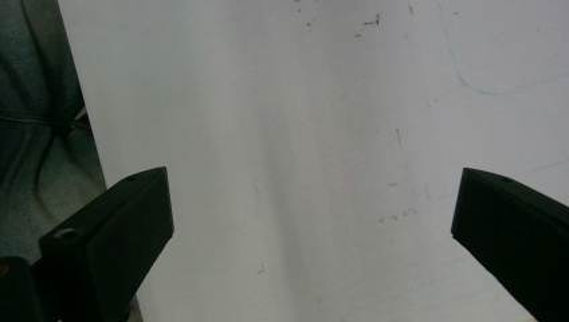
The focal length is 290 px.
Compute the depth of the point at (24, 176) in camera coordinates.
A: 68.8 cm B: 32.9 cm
B: 32.9 cm
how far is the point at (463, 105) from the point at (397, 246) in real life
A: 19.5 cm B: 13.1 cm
B: 13.1 cm
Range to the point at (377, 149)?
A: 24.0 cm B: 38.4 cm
A: 24.0 cm
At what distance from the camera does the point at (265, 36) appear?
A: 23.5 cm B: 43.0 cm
A: 23.5 cm
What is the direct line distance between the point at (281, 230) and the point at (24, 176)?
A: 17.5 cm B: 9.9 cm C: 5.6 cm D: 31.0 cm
D: 31.0 cm
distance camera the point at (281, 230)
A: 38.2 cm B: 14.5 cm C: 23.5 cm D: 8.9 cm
C: 23.5 cm
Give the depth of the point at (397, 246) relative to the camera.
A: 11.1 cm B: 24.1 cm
B: 24.1 cm
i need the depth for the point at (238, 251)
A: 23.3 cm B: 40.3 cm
A: 23.3 cm
